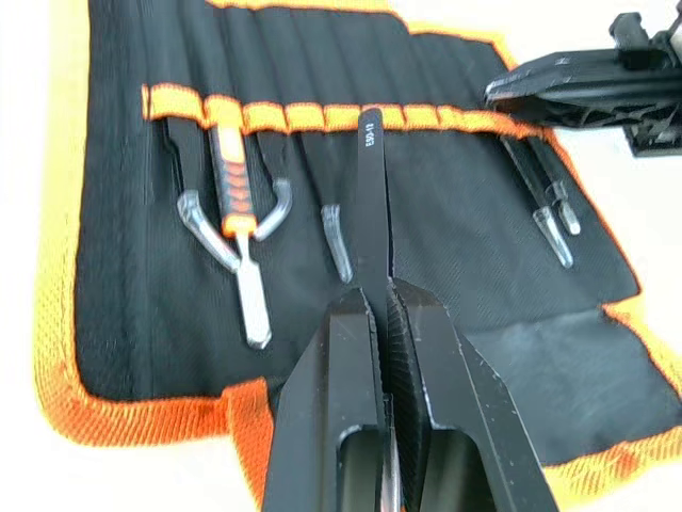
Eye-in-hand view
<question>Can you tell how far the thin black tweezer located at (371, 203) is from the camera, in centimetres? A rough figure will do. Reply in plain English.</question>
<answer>In camera coordinates, the thin black tweezer located at (371, 203) has a depth of 12 centimetres.</answer>
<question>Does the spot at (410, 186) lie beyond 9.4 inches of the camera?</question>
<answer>no</answer>
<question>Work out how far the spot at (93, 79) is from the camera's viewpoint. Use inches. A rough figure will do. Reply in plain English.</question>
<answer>The z-distance from the camera to the spot at (93, 79) is 5 inches.</answer>
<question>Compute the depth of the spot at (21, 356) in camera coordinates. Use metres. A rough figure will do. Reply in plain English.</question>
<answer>In this image, the depth of the spot at (21, 356) is roughly 0.11 metres.</answer>
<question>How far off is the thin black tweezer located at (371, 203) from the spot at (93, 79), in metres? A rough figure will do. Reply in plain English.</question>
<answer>Between the spot at (93, 79) and the thin black tweezer located at (371, 203), the distance is 0.10 metres.</answer>
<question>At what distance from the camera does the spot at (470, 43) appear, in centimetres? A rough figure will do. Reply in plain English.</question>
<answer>The spot at (470, 43) is at a depth of 23 centimetres.</answer>
